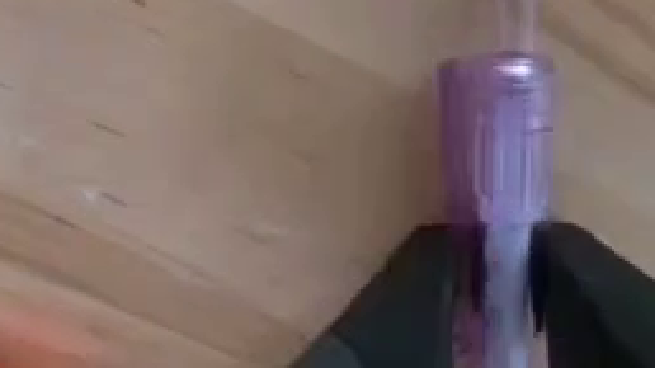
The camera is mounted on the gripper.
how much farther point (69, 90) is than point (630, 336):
2.5 cm
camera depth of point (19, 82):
9.6 cm
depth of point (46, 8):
9.3 cm
